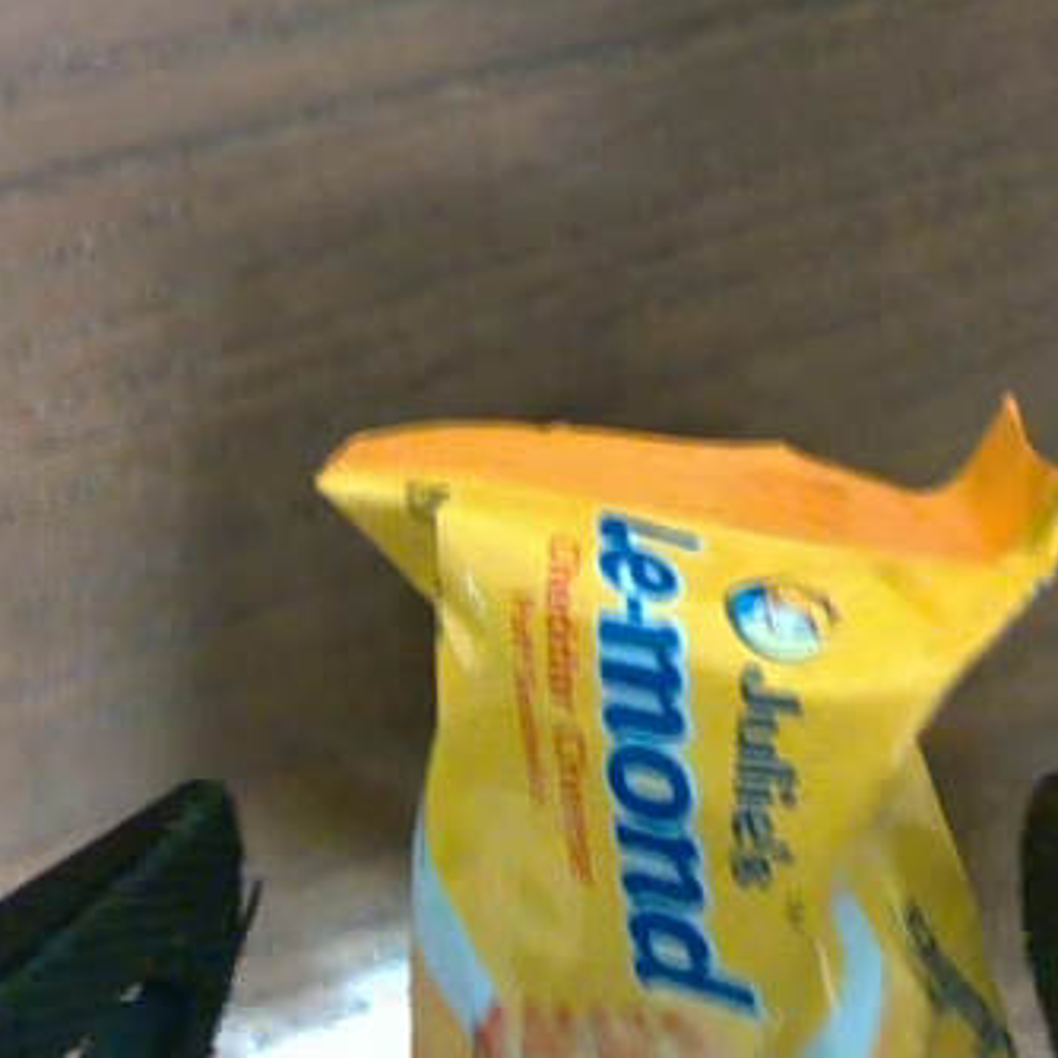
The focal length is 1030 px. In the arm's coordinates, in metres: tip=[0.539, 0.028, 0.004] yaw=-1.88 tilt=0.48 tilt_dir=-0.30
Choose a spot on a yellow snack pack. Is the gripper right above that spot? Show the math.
Yellow snack pack: pixel (723, 609)
Spot straight below the gripper: (615, 860)
Gap right in the image ≈ 0.008 m
Gap up in the image ≈ 0.025 m
Image right, in the arm's axes = (cos(yaw), sin(yaw)) = (cos(-1.88), sin(-1.88)) = (-0.304, -0.953)
Image up, in the arm's axes = (-sin(yaw), cos(yaw)) = (0.953, -0.304)
Move = gap right · image right + gap up · image up = 0.008 · (-0.304, -0.953) + 0.025 · (0.953, -0.304) = (0.021, -0.015) m
Goal = tip + move = (0.539, 0.028) + (0.021, -0.015) = (0.560, 0.013) m
Distance to move = √(0.021² + (-0.015)²) = 0.026 m
Lined up (within 0.02 m)? 0.026 ≥ 0.02, so no
